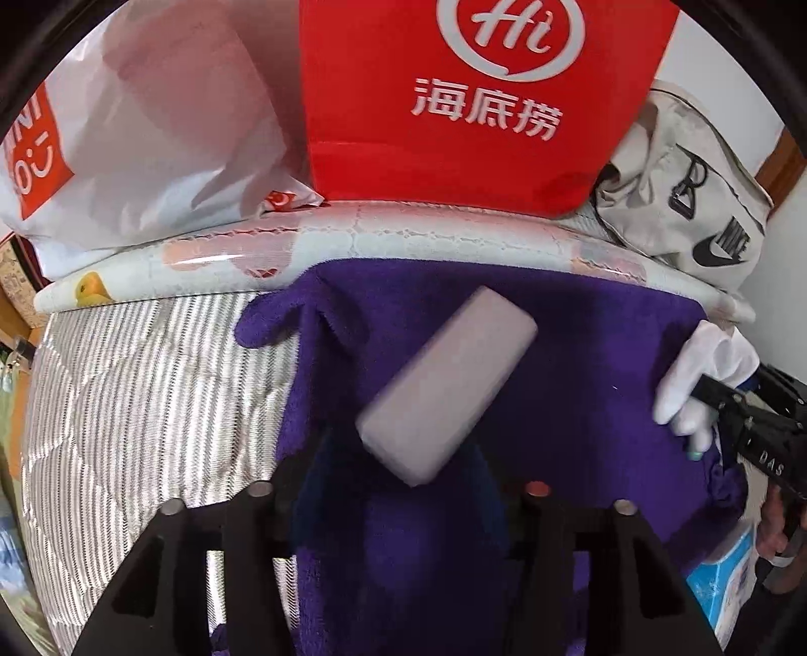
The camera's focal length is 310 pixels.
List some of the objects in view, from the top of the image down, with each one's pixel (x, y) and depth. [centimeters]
1. white rectangular block: [416, 424]; 10.0 cm
2. purple towel: [386, 566]; 11.8 cm

